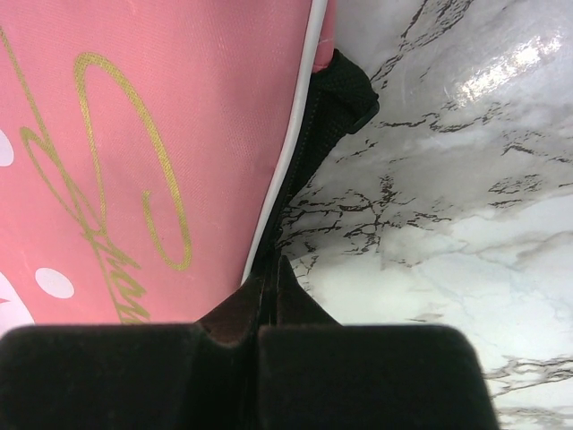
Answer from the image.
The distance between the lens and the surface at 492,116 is 100 millimetres.
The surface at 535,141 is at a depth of 101 millimetres.
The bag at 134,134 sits 114 millimetres from the camera.
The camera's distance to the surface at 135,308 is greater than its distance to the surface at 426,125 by 60 millimetres.
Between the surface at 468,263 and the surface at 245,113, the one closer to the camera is the surface at 245,113.
